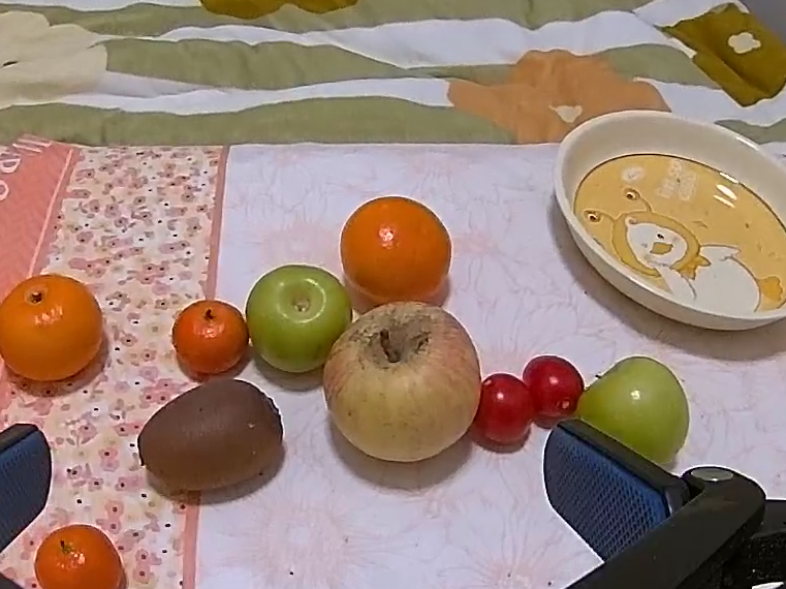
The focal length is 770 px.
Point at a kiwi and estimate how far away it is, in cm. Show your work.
Location: (214, 434)
Endpoints: (143, 465), (277, 410)
Span in the image = √((277 - 143)² + (465 - 410)²) = 145 px
Physical span ≈ 6.6 cm
Distance from the camera = focal length · physical span / span in the image = 770 · 6.6 / 145 = 35.0 cm
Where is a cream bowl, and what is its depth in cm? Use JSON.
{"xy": [598, 141], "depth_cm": 50.7}
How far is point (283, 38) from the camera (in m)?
0.983
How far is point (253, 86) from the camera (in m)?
0.931
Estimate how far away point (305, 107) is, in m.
0.887
